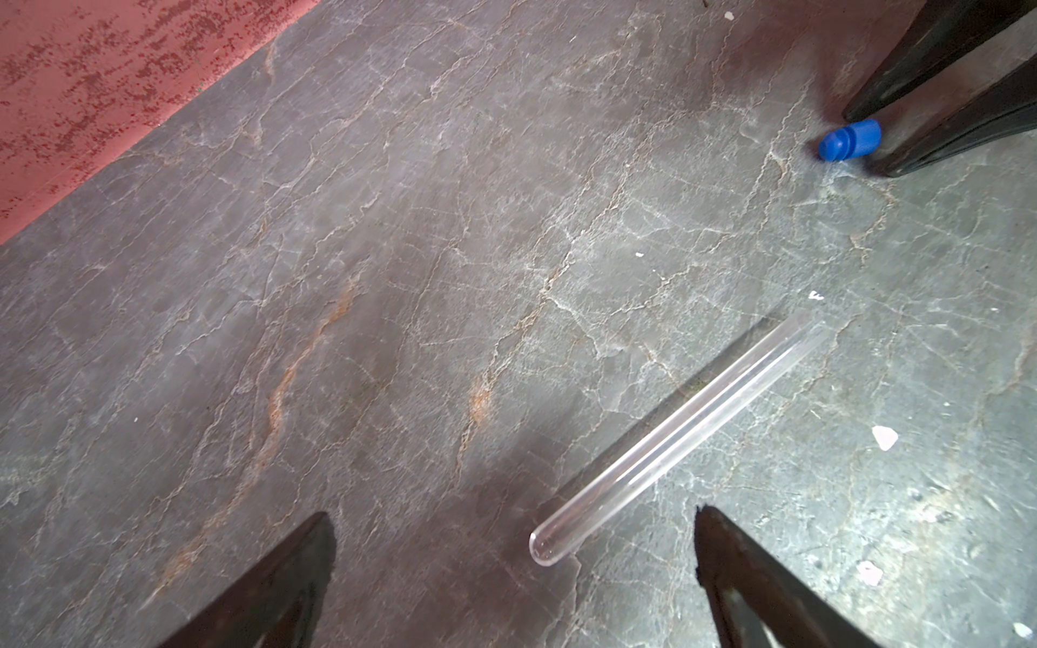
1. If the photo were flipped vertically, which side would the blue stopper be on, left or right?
Right
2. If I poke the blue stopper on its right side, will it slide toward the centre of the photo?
Yes
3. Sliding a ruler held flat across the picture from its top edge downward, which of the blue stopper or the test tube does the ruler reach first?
The blue stopper
